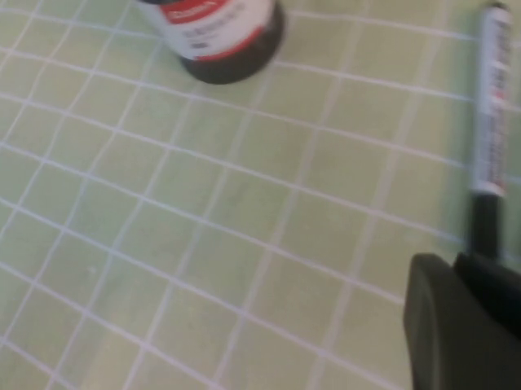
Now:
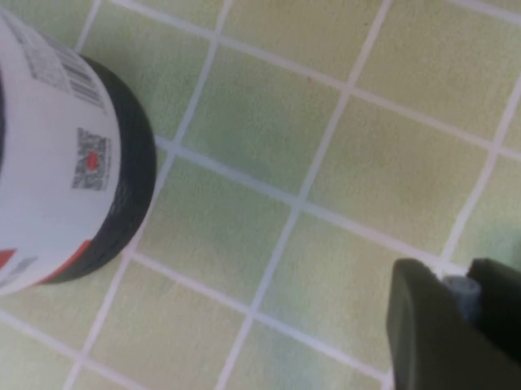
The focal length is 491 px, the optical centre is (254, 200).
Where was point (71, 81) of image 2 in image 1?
out of view
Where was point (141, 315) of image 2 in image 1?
[289, 91]
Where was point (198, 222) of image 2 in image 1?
[320, 45]
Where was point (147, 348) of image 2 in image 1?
[292, 106]
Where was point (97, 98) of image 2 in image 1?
out of view
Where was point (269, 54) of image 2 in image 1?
out of view
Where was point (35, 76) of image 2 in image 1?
out of view
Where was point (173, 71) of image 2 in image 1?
out of view
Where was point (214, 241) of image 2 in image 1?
[329, 52]
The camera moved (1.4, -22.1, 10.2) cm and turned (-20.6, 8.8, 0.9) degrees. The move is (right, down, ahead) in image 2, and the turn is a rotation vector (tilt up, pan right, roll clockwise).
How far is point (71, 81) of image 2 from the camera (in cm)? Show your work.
Match in image 1: out of view, so can't triangulate
Depth by eye ≈ 13.0 cm
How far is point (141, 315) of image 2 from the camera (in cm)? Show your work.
Match in image 1: (289, 91)
Lens distortion: small
Corrected for the turn = (289, 91) rotated by (20.6, -8.8, -0.9) degrees = (209, -121)
Shift in y = -121 - 315 = -436 px
Pixels from centre = -121 - 200 = -321 px
Depth = (focal length * move down - pixels from centre * move ahead) / shift = (491 * (-22.1) - (-321) * 10.2) / (-436) = (-10851.1 - (-3274.2)) / (-436) = -7576.9 / (-436) = 17.4 cm
